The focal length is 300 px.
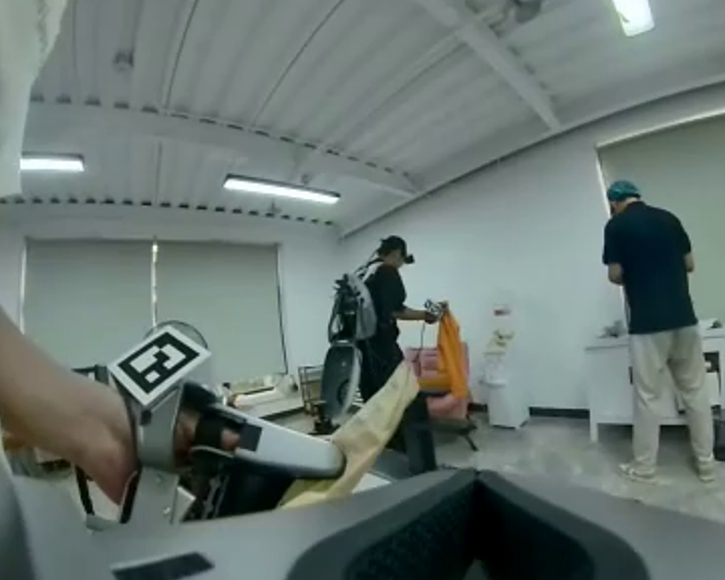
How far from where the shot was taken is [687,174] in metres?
1.499

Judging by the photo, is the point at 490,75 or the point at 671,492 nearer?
the point at 671,492

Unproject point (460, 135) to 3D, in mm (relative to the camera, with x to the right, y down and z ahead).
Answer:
(954, -1699, 2988)

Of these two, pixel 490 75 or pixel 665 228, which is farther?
pixel 490 75

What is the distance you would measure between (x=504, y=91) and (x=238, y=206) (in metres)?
3.827

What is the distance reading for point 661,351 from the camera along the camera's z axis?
98.3 cm

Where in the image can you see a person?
[655, 325]

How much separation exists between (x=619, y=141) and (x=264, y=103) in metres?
3.222

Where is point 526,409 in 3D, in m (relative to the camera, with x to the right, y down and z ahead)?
(1.584, 1.222, 2.548)

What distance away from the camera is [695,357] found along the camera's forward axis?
0.878 m

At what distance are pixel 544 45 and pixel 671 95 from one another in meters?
1.405

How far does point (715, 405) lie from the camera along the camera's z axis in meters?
0.951

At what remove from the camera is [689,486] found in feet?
2.476

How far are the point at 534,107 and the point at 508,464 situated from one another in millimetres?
2934

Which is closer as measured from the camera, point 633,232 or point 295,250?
point 633,232

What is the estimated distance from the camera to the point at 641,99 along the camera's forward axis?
5.224 ft

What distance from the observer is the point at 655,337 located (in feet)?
3.271

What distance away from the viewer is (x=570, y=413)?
7.559 feet
